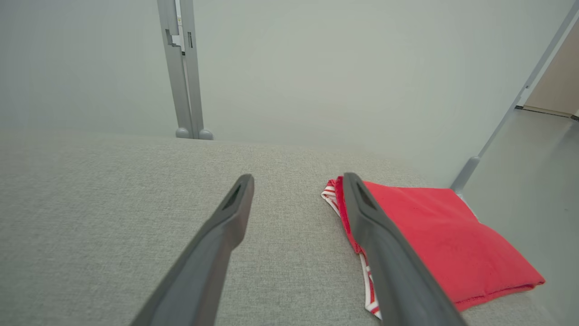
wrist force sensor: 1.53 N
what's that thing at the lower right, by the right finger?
It's a folded piece of red fabric with a red and white striped edge.
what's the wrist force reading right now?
The wrist force sensor reads 1.53 N.
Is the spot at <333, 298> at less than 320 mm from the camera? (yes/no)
yes
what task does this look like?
Probably picking up or folding cloth.
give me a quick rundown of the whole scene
Two dark gripper fingers reach over a flat, speckled grey surface, with a folded red cloth with striped trim by the right one. Behind it are pale panels with grey metal posts or framing. A bit of brown shows at the upper right edge.
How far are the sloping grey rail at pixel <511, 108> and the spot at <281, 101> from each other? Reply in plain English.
Estimated: 734 mm.
